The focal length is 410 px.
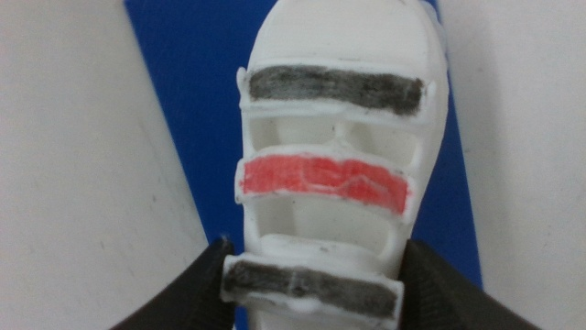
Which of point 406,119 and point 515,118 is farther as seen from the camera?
point 515,118

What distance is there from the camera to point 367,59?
0.10 m

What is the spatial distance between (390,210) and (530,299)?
4.76 inches

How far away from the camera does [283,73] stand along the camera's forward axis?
0.320 feet

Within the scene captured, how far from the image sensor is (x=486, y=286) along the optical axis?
6.79 inches

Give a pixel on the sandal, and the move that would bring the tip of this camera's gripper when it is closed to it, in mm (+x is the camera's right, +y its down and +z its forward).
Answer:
(338, 165), offset (4, -32, -26)

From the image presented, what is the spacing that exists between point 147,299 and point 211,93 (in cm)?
7.7

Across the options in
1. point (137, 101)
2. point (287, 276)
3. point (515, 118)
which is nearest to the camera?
point (287, 276)

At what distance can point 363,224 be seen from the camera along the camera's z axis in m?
0.10

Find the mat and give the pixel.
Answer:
(187, 101)

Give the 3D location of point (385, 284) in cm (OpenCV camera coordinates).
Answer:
(2.1, 2.5, 9.0)

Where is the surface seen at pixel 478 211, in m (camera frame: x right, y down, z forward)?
(0.076, 0.017, 0.164)

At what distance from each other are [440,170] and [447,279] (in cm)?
7.2

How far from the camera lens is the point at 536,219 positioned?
6.62 inches

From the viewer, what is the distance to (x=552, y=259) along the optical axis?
6.82 inches

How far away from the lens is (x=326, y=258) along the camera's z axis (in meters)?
0.09

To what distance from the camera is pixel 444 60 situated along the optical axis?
130 mm

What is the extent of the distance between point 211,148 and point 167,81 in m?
0.03

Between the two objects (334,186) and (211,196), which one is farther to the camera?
(211,196)
